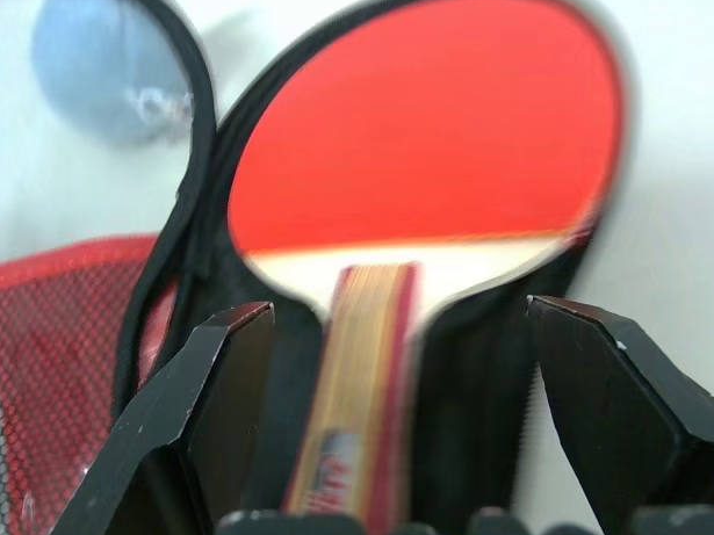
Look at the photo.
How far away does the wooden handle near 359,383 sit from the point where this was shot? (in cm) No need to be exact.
Estimated at 13 cm.
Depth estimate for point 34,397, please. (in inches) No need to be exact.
Estimated at 7 in.
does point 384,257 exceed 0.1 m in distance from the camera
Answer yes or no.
yes
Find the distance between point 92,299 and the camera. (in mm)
The depth is 188 mm.
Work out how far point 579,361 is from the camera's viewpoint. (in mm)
That's 82 mm.
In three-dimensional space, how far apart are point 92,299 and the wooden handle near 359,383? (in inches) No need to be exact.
About 5 in.
